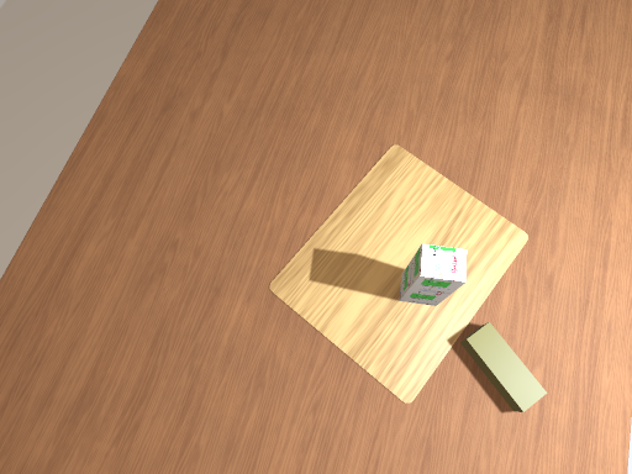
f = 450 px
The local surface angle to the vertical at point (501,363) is 90 degrees.
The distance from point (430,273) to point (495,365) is 17.8 centimeters.
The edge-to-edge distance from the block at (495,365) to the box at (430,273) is 5.7 centimeters.
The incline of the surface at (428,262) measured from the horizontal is 0 degrees.
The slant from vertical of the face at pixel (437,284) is 1 degree.
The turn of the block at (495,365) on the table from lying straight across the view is 56 degrees.
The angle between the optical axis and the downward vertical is 20 degrees.
